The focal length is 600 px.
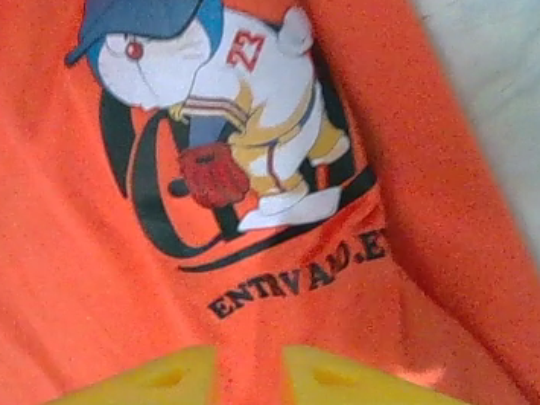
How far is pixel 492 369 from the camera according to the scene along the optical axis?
0.412 feet

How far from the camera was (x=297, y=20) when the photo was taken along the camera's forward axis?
11.2 centimetres

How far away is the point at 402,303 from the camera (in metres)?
0.12

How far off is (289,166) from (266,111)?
0.01 meters

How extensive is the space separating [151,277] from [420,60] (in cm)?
8.1

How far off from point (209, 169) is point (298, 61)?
0.03m

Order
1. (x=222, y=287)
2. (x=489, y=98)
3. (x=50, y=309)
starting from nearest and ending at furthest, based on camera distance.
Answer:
(x=489, y=98), (x=222, y=287), (x=50, y=309)

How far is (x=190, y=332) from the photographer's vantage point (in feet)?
0.49

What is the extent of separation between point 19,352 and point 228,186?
95 millimetres

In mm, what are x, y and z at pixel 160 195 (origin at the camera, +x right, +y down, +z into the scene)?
(-23, -2, 127)

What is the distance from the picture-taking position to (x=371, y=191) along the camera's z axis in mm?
118

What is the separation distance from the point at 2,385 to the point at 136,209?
3.53 inches

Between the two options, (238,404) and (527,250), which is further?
(238,404)

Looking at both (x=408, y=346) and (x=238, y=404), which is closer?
(x=408, y=346)

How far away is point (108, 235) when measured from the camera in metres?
0.15

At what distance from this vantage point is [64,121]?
14.2 centimetres

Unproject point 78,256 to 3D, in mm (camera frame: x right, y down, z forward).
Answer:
(-51, 14, 157)

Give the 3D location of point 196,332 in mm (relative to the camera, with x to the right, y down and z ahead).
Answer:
(-18, 31, 148)

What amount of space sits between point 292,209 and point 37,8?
7.9 centimetres

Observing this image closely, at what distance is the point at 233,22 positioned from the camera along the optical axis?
109 mm

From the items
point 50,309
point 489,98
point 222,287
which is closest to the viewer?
point 489,98

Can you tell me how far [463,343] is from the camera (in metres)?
0.12

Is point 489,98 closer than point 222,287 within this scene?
Yes
